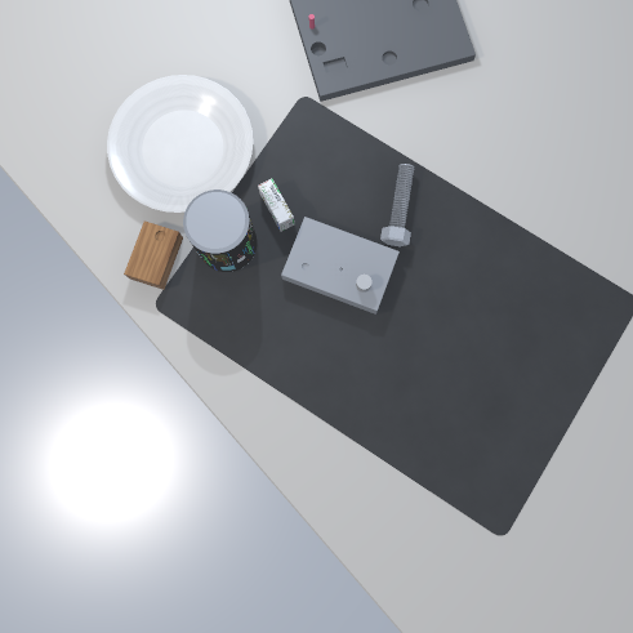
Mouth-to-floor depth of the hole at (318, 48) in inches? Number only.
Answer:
0.5
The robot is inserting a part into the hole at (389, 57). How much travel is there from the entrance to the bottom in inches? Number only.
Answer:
0.3
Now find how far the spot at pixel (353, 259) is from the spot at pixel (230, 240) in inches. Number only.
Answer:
6.4
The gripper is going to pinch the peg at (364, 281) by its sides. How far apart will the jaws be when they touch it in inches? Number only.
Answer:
0.7
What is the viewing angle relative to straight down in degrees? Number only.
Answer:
9
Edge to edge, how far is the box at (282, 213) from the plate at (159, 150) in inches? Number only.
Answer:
1.0
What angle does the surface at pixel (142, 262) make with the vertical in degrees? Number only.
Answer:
90
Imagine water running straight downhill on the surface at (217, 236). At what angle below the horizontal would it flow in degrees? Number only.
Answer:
0
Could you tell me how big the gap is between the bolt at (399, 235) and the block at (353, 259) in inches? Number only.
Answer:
0.3
